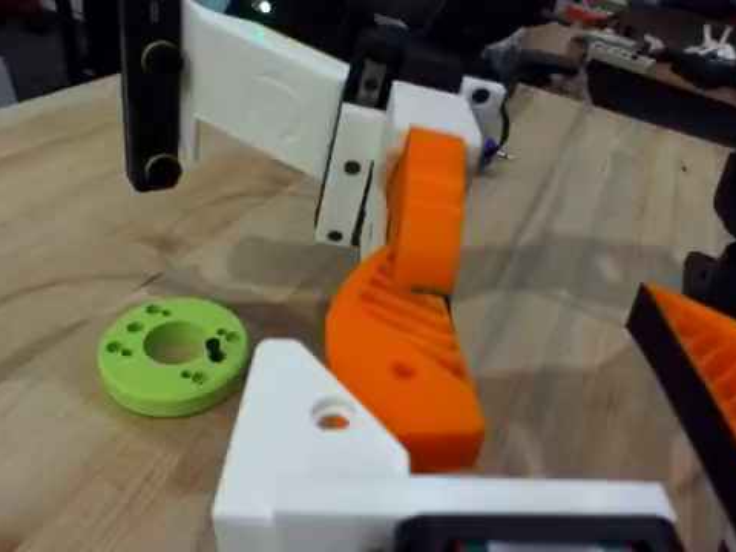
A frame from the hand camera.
Camera distance of the white mount at column 298, row 422 (centimeters)? Digits only. 10.9
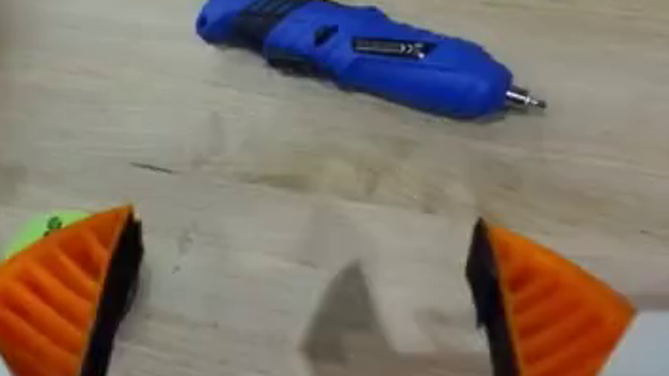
Camera distance of the point at column 320, row 61 (centimeters)? Digits only. 43.5
